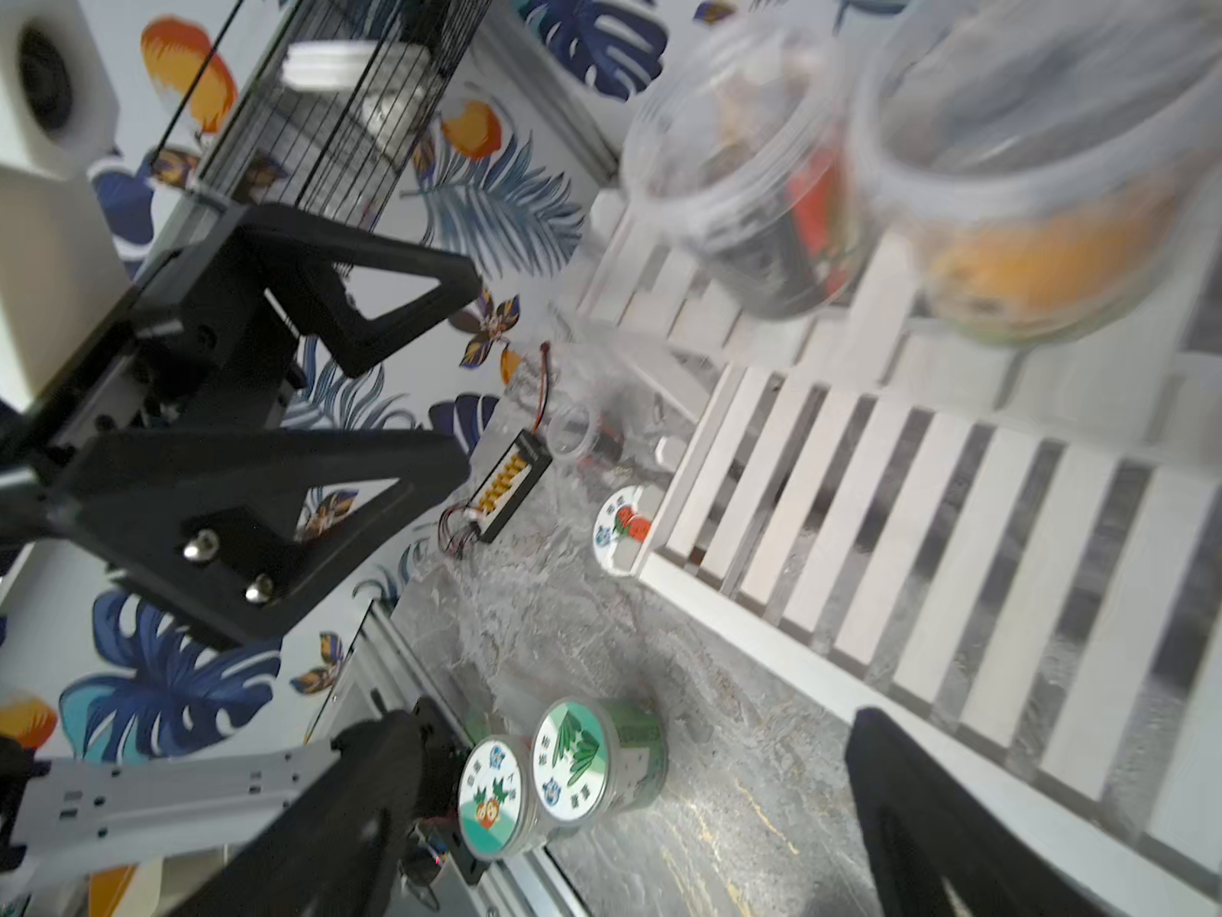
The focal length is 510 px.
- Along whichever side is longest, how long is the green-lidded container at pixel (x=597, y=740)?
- It's 4.4 in long.
